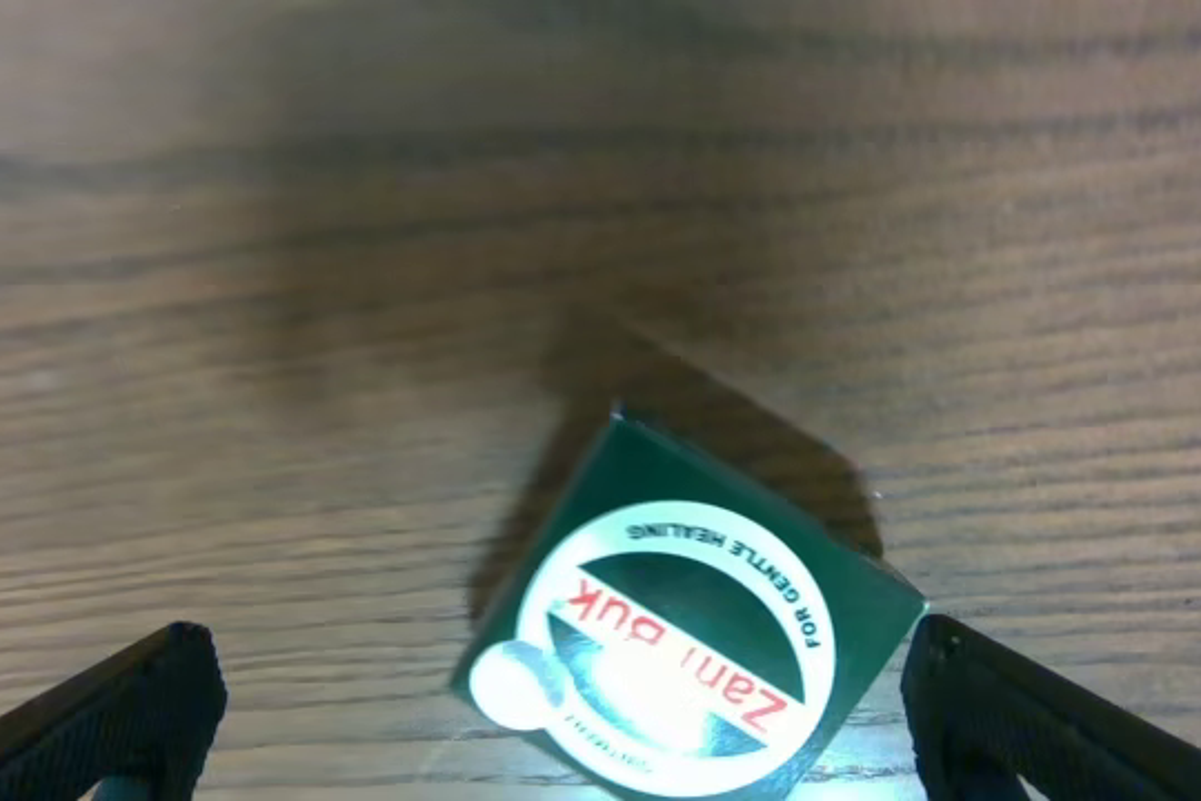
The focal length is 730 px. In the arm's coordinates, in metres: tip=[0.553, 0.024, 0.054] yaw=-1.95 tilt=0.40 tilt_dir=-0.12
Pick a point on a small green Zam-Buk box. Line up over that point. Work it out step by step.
Small green Zam-Buk box: pixel (692, 624)
Spot straight below the gripper: (560, 571)
Gap right in the picture ≈ 0.024 m
Gap up in the picture ≈ -0.009 m
Picture right, in the arm's axes = (cos(yaw), sin(yaw)) = (cos(-1.95), sin(-1.95)) = (-0.370, -0.929)
Picture up, in the arm's axes = (-sin(yaw), cos(yaw)) = (0.929, -0.370)
Move = gap right × picture right + gap up × picture up = 0.024 × (-0.370, -0.929) + (-0.009) × (0.929, -0.370) = (-0.017, -0.019) m
Goal = tip + move = (0.553, 0.024) + (-0.017, -0.019) = (0.536, 0.005) m
Length of the move = √((-0.017)² + (-0.019)²) = 0.025 m
Lined up already (within 0.02 m)? 0.025 ≥ 0.02, so no
